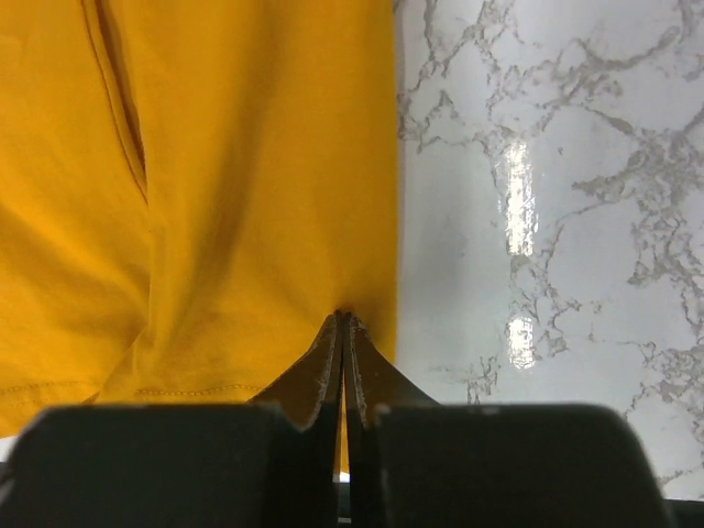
the spot at pixel 264,70 vs the spot at pixel 195,340 nearer: The spot at pixel 264,70.
the spot at pixel 109,292 vs the spot at pixel 491,238 nearer: The spot at pixel 491,238.
direct distance the spot at pixel 491,238–the spot at pixel 195,340: 111 millimeters.
